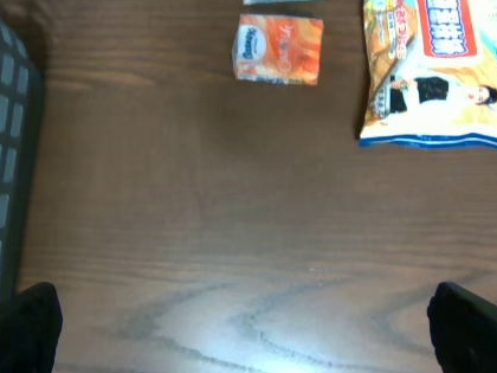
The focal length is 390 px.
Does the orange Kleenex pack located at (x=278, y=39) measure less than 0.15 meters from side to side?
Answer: Yep
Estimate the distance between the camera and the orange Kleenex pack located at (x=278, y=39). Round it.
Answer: 0.33 meters
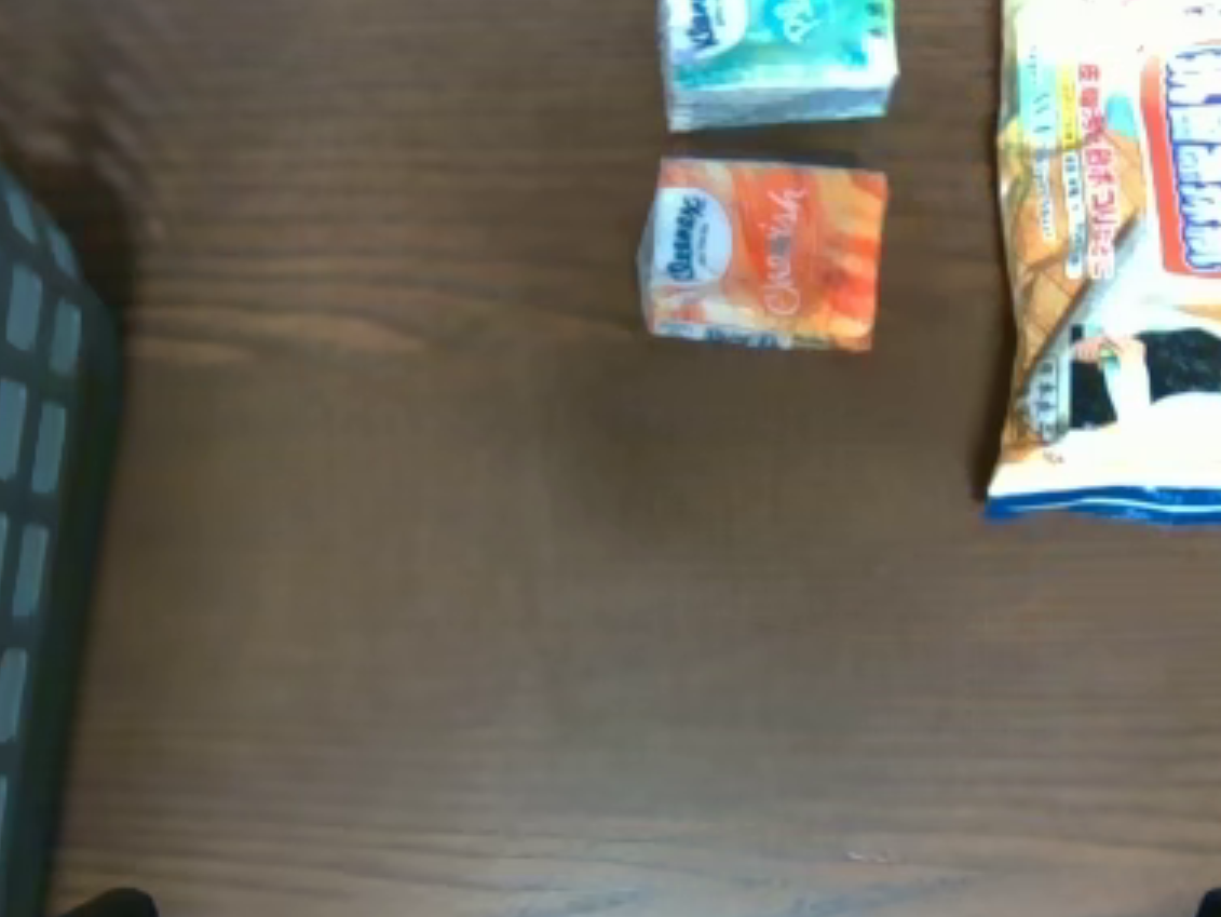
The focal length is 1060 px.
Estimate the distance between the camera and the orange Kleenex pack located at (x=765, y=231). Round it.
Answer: 0.33 meters
